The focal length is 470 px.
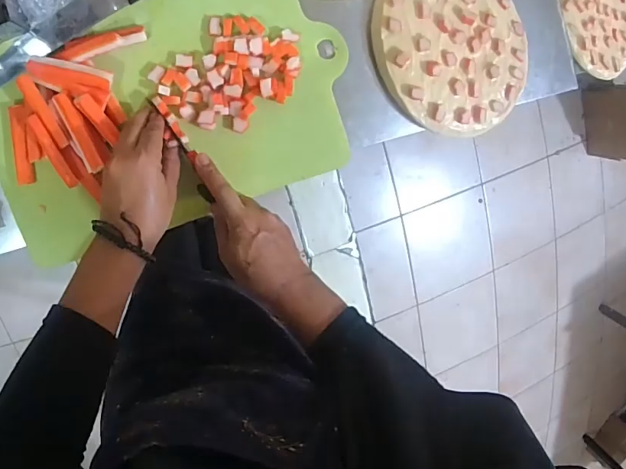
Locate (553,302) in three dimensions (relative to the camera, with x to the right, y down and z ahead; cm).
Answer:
(94.7, 26.1, 163.8)

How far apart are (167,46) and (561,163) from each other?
1489 millimetres

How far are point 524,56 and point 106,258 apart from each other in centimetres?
51.2

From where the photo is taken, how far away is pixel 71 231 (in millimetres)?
427

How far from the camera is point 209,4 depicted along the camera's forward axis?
16.03 inches

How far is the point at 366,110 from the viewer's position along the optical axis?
1269 millimetres

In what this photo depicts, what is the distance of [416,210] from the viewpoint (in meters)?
1.359

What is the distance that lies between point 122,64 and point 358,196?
0.949m

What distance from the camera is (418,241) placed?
4.542ft

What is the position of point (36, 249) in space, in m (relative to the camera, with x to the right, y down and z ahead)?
(-0.280, 0.018, 0.420)

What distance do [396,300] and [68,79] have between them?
1.205 meters

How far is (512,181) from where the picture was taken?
1.436m

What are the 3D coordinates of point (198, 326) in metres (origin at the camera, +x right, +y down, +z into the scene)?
(-0.157, 0.131, 0.639)

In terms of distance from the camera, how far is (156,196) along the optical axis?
0.372m

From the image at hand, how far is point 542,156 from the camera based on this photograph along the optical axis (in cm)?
144.5

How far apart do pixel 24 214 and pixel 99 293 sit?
148 millimetres

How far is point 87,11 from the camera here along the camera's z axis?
1.296ft
